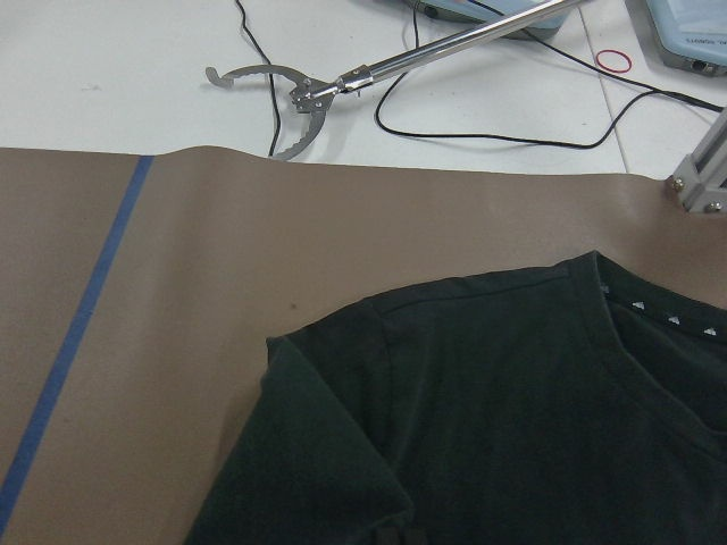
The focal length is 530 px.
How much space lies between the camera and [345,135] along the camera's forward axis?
0.535 meters

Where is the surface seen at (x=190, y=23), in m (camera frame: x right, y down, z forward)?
(-0.210, -0.305, 0.637)

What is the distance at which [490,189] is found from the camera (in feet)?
1.186

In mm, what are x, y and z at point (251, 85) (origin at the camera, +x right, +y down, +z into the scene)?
(-122, -207, 574)

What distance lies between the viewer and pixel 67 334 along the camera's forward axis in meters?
0.299

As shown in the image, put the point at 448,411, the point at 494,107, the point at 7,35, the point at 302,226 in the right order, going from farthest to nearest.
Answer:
1. the point at 7,35
2. the point at 494,107
3. the point at 302,226
4. the point at 448,411

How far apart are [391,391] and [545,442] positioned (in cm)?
8.1

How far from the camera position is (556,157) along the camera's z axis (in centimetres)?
52.7

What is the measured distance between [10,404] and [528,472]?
26.8 centimetres

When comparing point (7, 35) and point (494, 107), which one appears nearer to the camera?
point (494, 107)

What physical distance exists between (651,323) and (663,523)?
0.109 m

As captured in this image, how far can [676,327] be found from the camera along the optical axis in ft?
0.989

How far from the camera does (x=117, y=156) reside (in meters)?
0.373

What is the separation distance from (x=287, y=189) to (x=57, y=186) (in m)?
0.157

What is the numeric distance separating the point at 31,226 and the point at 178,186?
9.6 centimetres

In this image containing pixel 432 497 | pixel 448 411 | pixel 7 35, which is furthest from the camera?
pixel 7 35

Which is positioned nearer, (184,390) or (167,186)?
(184,390)

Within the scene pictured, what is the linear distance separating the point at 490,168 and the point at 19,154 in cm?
39.7

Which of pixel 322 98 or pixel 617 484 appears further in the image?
pixel 322 98

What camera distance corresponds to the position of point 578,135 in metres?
0.543

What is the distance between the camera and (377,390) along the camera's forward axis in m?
0.277

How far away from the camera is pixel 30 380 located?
0.930 feet

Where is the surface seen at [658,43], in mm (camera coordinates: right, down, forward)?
(345, -273, 617)
